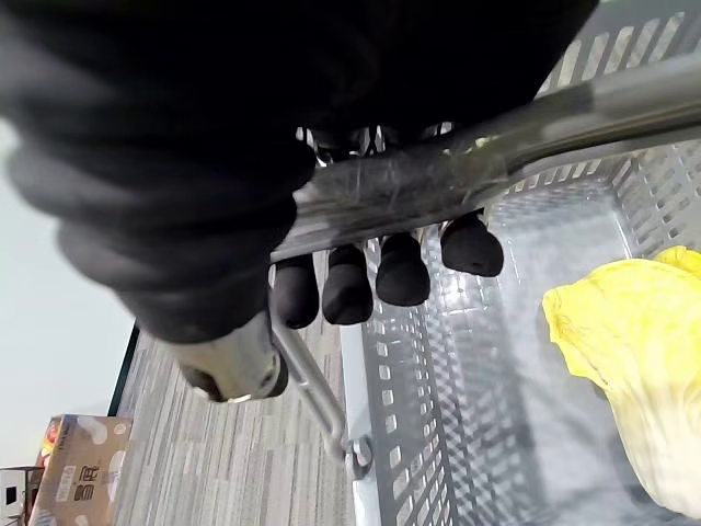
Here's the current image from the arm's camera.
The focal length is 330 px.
- Depth order question: does the spot at pixel (x=217, y=349) come after the spot at pixel (x=82, y=441) going away from the camera? True or false?
= false
- Find the distance between the spot at pixel (x=444, y=242) and the camera. Give it in cm. Number only.
= 10.9
- In the actual world, the spot at pixel (x=82, y=441) is how far from the spot at pixel (x=444, y=242)? Give it in cm. Number only.
= 179.4
- Where along the depth axis is the spot at pixel (x=587, y=171), counting from the camera? Give it in cm. Number only.
= 31.4
- distance camera the spot at pixel (x=171, y=193)
Give it in cm. Number only.
= 4.6
- What's the length of the vector from the spot at pixel (x=192, y=351) to the spot at pixel (x=587, y=171)? Give it in cm. Number only.
= 37.9
- In the actual world, the spot at pixel (x=436, y=172) is how far from the spot at pixel (x=217, y=349)? Give it in cm. Number only.
= 6.5
